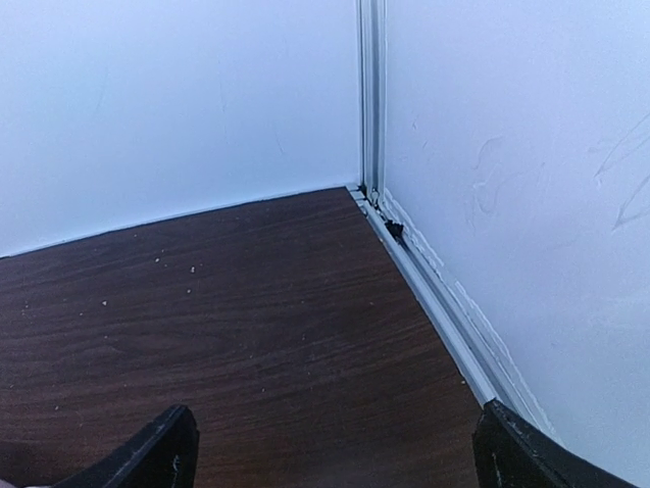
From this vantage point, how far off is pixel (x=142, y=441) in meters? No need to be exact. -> 0.07 m
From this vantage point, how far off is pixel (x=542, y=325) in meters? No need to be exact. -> 0.23 m
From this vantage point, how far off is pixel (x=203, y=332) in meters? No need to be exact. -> 0.30 m
